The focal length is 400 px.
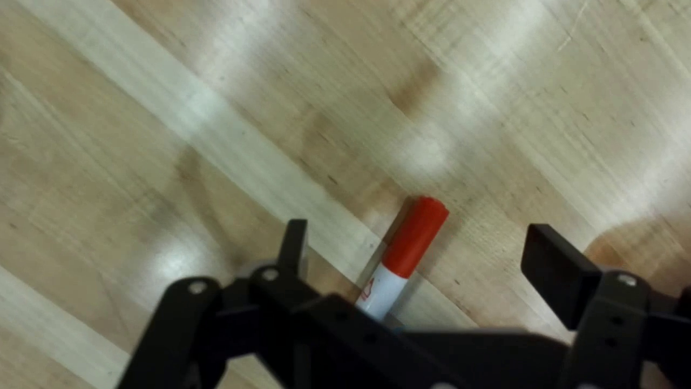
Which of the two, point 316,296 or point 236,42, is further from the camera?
point 236,42

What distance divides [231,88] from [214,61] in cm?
1.4

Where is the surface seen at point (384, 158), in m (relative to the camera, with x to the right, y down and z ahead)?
(0.019, -0.018, 0.196)

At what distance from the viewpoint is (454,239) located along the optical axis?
205mm

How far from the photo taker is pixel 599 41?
190 mm

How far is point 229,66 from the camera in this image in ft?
0.600

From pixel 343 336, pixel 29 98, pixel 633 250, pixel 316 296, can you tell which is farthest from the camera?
pixel 633 250

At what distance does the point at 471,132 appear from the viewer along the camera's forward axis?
0.641 feet

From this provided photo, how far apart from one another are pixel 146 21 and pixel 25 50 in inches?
2.15

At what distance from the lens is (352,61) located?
0.186m

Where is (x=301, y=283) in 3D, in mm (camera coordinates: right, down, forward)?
(-12, 25, 111)

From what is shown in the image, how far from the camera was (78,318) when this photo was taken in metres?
0.204

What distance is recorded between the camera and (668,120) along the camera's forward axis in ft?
0.657

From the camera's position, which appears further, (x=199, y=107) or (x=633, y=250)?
(x=633, y=250)

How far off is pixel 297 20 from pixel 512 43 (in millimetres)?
101

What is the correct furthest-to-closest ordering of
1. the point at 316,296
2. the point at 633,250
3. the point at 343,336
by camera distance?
1. the point at 633,250
2. the point at 316,296
3. the point at 343,336

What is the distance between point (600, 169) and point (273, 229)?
0.169 m

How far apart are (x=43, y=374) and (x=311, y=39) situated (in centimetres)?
22.1

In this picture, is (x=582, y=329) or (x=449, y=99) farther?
(x=449, y=99)

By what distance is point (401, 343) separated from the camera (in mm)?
81

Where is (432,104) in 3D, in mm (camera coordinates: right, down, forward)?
(42, -44, 192)

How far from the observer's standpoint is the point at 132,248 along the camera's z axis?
198 mm

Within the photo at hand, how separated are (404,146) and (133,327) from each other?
168mm
